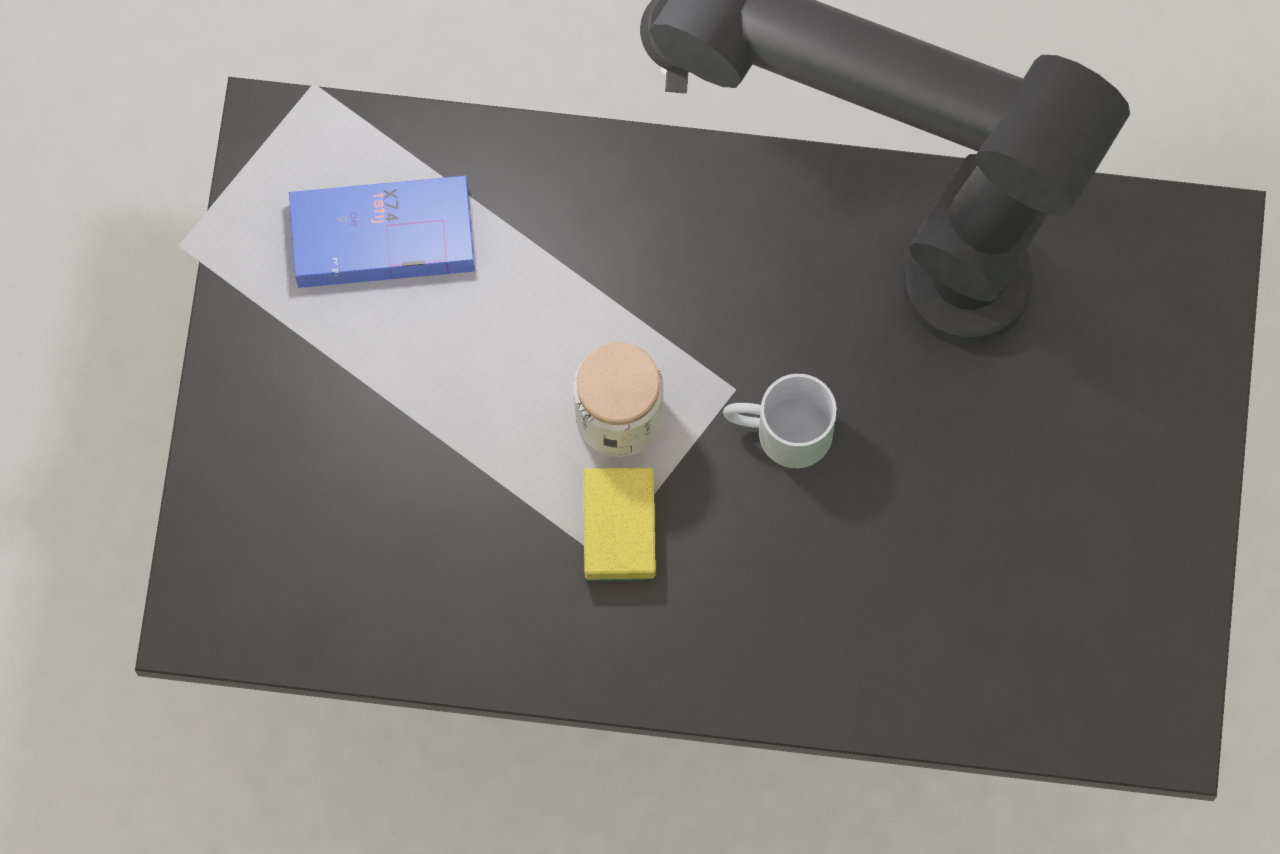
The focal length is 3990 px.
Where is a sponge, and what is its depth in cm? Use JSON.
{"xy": [619, 524], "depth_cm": 392.5}
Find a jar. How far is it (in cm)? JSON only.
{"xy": [618, 399], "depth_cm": 386.8}
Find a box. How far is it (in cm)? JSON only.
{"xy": [381, 231], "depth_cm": 400.3}
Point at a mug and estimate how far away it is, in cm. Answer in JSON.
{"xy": [791, 420], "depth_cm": 398.3}
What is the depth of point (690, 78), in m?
4.758
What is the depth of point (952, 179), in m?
3.852
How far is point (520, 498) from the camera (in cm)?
396.7
